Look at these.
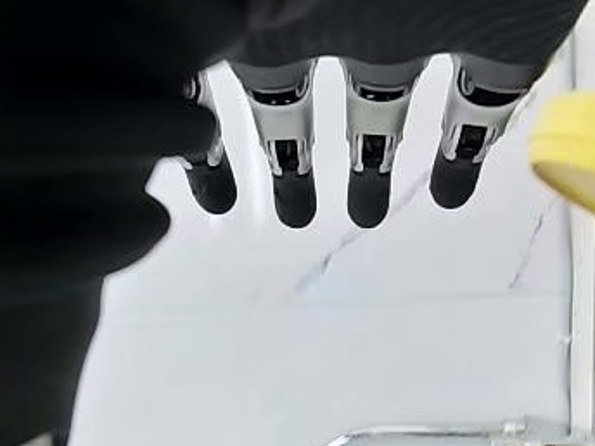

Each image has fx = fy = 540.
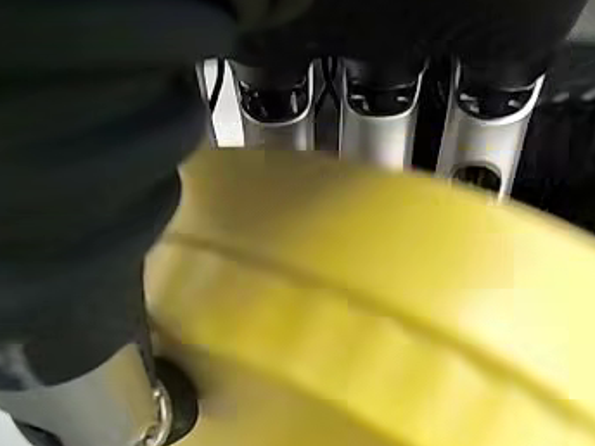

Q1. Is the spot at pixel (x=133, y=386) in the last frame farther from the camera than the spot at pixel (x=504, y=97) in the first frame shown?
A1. No

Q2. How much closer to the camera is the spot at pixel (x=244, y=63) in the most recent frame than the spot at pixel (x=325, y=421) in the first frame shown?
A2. 53.8 cm

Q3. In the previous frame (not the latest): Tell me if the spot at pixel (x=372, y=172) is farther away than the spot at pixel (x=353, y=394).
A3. No

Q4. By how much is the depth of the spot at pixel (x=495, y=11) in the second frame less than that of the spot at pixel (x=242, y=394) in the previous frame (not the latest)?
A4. 59.2 cm

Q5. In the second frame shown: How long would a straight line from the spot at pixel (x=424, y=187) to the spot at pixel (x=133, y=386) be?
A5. About 5.7 cm

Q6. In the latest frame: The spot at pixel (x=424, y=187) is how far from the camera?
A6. About 9.0 cm

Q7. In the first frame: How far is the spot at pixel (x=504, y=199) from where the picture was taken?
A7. About 61.3 cm

